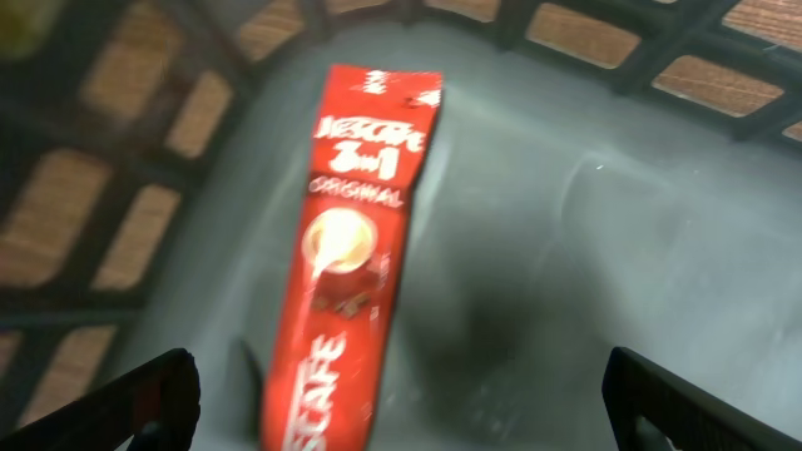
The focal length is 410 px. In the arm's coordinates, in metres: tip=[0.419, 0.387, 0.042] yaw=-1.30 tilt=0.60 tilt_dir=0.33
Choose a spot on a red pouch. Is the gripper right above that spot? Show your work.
Red pouch: at (371, 130)
Where the gripper would land: (401, 354)
Offset right in the picture ≈ -0.009 m
Offset up in the picture ≈ 0.064 m
Picture right, in the arm's axes = (cos(yaw), sin(yaw)) = (cos(-1.30), sin(-1.30)) = (0.267, -0.964)
Picture up, in the arm's axes = (-sin(yaw), cos(yaw)) = (0.964, 0.267)
Move = offset right × picture right + offset up × picture up = -0.009 × (0.267, -0.964) + 0.064 × (0.964, 0.267) = (0.059, 0.026) m
Goal = tip + move = (0.419, 0.387) + (0.059, 0.026) = (0.478, 0.413) m
Length of the move = √(0.059² + 0.026²) = 0.064 m
Lined up (within 0.02 m)? 0.064 ≥ 0.02, so no
